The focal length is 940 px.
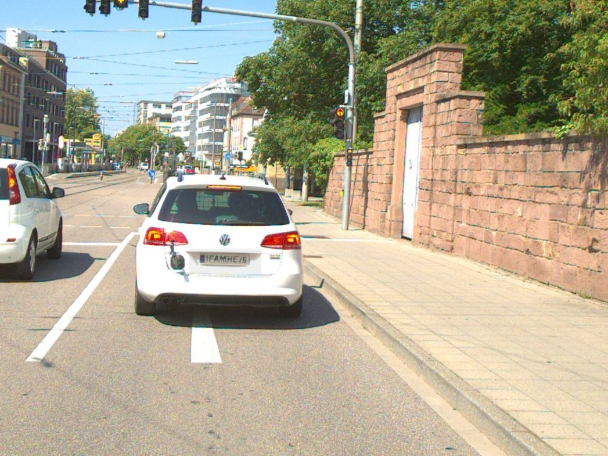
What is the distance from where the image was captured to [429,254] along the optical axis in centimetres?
1663

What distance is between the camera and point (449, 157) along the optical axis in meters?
17.7

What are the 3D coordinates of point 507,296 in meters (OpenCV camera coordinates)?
(2.35, 0.75, 11.29)

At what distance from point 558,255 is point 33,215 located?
6967mm

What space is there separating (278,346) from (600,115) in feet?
13.6

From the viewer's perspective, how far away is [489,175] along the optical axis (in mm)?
15522

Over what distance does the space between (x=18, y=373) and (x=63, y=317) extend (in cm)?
266

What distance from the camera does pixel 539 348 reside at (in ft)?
26.2

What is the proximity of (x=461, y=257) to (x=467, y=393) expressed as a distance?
10.0 meters

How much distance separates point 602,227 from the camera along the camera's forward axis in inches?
451

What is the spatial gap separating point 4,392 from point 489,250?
34.2 feet

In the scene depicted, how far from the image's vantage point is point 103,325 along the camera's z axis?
9167mm

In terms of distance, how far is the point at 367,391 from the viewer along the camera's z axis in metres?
6.75

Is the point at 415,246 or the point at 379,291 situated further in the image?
the point at 415,246

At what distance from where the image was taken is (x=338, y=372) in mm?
7352

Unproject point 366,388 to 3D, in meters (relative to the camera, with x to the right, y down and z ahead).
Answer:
(0.45, 1.10, 6.92)

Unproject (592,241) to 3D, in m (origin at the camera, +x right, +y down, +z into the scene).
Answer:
(3.42, 0.14, 11.63)

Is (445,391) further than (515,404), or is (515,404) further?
(445,391)

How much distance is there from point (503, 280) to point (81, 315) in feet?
20.0

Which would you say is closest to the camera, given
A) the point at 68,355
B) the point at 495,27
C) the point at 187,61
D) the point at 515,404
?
the point at 515,404

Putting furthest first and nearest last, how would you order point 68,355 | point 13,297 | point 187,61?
point 187,61
point 13,297
point 68,355

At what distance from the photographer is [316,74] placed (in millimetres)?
38153
